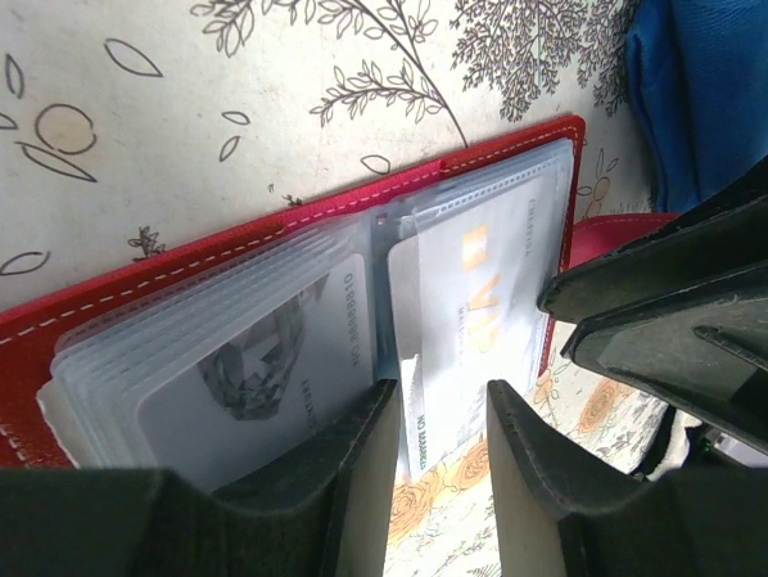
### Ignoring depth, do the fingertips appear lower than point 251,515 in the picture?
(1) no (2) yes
1

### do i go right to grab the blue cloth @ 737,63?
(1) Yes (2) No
1

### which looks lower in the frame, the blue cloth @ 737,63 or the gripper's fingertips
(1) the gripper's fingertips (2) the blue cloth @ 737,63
1

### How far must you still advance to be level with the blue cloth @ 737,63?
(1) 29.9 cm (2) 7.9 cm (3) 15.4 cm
2

